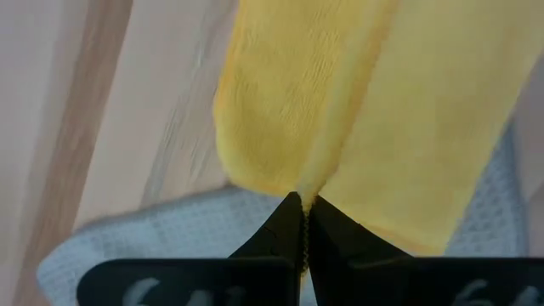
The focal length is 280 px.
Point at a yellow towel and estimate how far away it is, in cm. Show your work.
Pixel: (371, 85)
Endpoints: (217, 127), (501, 127)
Span in pixels = 501 - 217 = 284 px
Physical span ≈ 16.2 cm
Distance from the camera = focal length * physical span / span in pixels = 280 * 16.2 / 284 = 16.0 cm
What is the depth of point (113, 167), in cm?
19.4
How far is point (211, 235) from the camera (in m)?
0.194
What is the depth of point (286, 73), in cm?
15.7
